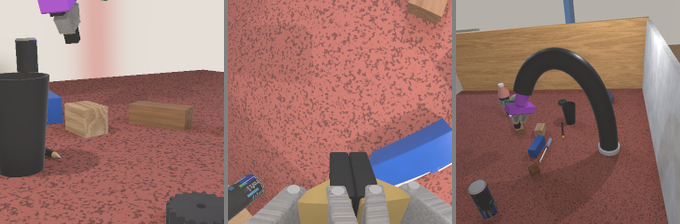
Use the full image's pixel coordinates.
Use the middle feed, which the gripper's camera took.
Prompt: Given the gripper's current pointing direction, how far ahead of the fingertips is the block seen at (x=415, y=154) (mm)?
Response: 61

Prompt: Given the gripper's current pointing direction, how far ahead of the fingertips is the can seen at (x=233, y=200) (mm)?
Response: 112

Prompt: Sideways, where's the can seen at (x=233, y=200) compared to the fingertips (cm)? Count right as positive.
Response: -18.1

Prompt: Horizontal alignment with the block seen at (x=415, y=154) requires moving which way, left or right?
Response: right

